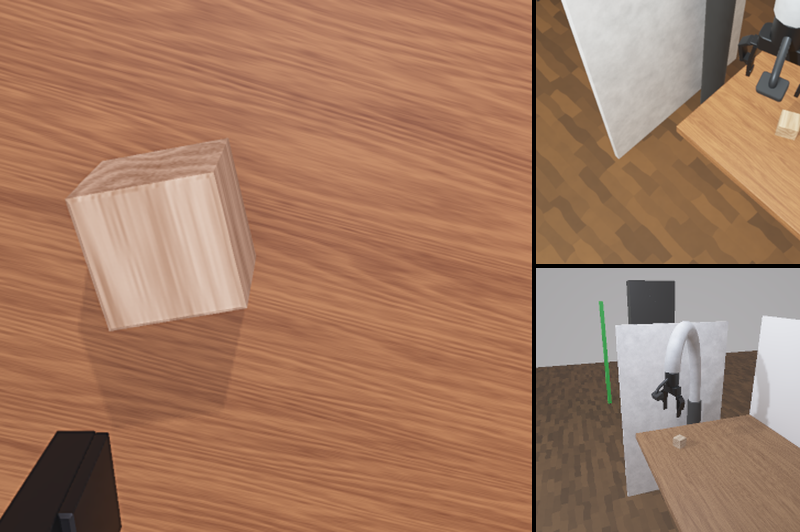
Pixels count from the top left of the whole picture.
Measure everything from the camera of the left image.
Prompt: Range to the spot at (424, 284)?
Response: 26 cm

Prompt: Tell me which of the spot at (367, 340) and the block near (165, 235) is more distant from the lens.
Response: the spot at (367, 340)

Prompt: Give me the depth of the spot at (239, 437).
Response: 29 cm

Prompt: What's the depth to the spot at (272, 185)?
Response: 25 cm

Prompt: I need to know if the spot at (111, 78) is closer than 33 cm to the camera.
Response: yep

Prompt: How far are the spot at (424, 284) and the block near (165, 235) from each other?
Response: 10 cm

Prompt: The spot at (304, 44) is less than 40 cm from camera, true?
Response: yep

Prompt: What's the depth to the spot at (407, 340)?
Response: 27 cm

